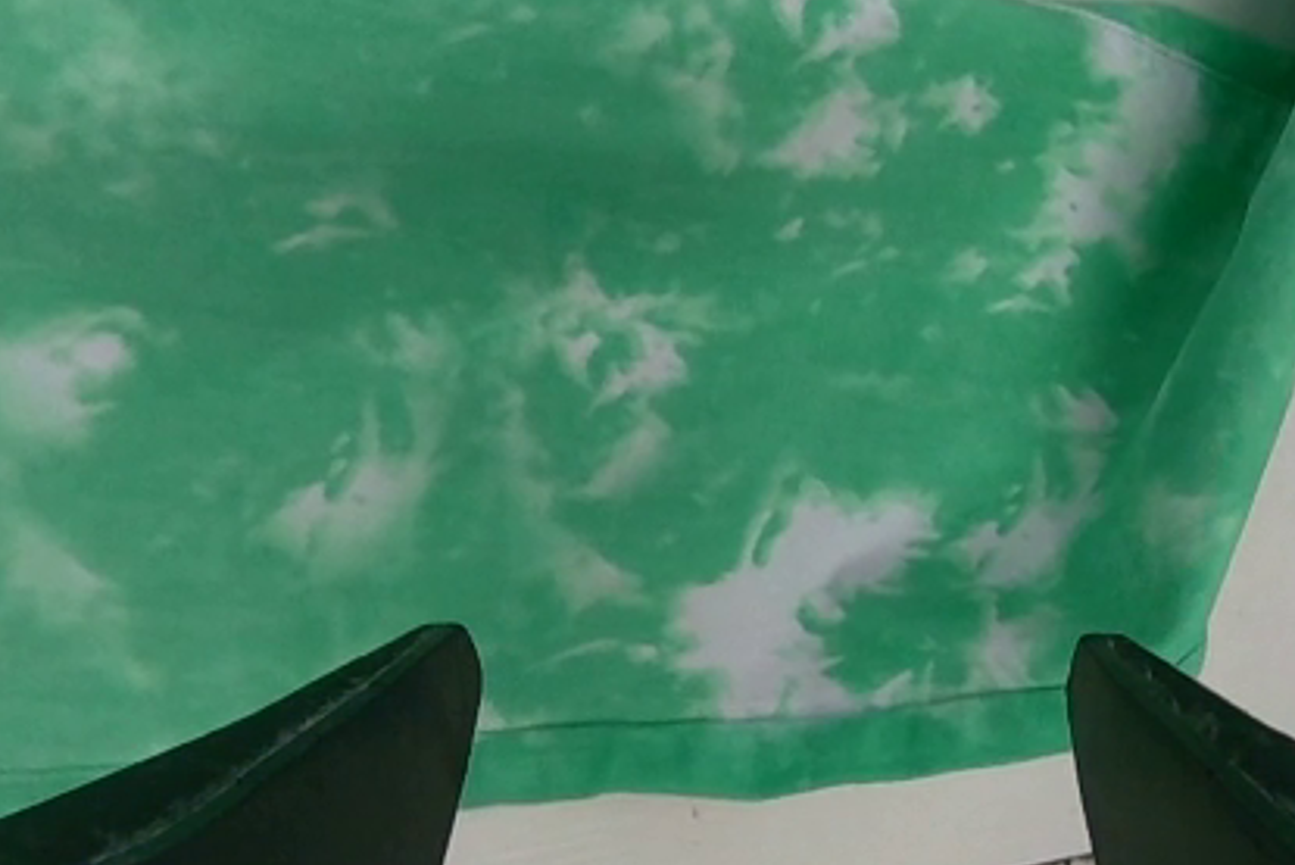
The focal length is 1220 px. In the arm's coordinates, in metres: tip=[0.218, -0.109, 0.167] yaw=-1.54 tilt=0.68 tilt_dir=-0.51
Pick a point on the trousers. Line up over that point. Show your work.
Trousers: at (460, 276)
Where the gripper would land: (549, 404)
Offset right in the image ≈ -0.018 m
Offset up in the image ≈ 0.031 m
Image right, in the arm's axes = (cos(yaw), sin(yaw)) = (cos(-1.54), sin(-1.54)) = (0.031, -1.000)
Image up, in the arm's axes = (-sin(yaw), cos(yaw)) = (1.000, 0.031)
Move = offset right × image right + offset up × image up = -0.018 × (0.031, -1.000) + 0.031 × (1.000, 0.031) = (0.030, 0.019) m
Goal = tip + move = (0.218, -0.109) + (0.030, 0.019) = (0.248, -0.090) m
Distance to move = √(0.030² + 0.019²) = 0.036 m
Lined up to begin with (within 0.02 m)? 0.036 ≥ 0.02, so no
